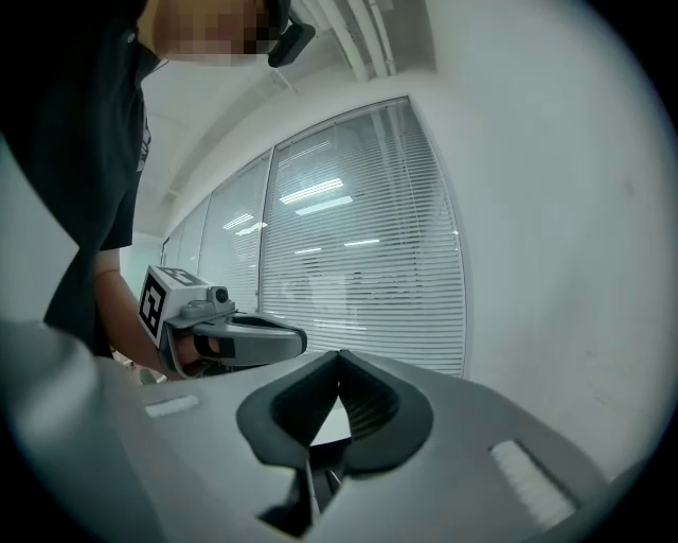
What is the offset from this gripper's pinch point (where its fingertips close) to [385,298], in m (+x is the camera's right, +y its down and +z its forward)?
(0.202, 0.067, 0.563)

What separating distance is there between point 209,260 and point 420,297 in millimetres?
1759

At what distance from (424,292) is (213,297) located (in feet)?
2.223

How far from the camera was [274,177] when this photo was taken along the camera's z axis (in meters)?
1.046

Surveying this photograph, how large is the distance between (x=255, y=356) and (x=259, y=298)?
928 mm

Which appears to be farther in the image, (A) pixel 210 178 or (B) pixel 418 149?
(A) pixel 210 178

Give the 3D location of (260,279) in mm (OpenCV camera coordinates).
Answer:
(-503, 55, 950)

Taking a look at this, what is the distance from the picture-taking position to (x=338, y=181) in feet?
2.712

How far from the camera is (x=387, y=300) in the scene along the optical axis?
2.184 feet

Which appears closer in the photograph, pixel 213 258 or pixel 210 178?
pixel 213 258

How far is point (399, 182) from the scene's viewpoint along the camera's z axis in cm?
69.6

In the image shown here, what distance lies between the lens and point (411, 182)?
2.214 ft

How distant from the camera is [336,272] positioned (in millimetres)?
770

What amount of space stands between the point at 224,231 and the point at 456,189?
168.3 cm

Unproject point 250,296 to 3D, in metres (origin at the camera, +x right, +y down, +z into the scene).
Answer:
(-0.596, 0.172, 0.984)

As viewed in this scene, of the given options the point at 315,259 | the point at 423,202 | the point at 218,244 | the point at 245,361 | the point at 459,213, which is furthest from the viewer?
the point at 218,244

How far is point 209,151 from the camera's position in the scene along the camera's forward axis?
1630 mm

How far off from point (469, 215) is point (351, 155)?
70.5 centimetres

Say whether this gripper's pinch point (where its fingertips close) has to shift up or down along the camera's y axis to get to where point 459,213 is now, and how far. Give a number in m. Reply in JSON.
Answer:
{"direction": "up", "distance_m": 0.292}

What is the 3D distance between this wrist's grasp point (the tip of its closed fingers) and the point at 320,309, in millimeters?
691

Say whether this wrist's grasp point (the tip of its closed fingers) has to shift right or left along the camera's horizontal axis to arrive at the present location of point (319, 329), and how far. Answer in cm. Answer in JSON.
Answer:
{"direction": "left", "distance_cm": 9.5}

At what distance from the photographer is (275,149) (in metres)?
1.086

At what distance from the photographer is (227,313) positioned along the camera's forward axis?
165 millimetres

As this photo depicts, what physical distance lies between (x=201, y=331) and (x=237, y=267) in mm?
1163

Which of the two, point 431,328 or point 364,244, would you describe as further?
point 364,244

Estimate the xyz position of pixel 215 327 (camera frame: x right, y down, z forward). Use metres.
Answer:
(-0.114, 0.052, 0.121)

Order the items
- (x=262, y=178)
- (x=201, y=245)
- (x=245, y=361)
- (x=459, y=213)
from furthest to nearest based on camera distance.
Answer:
(x=201, y=245), (x=262, y=178), (x=459, y=213), (x=245, y=361)
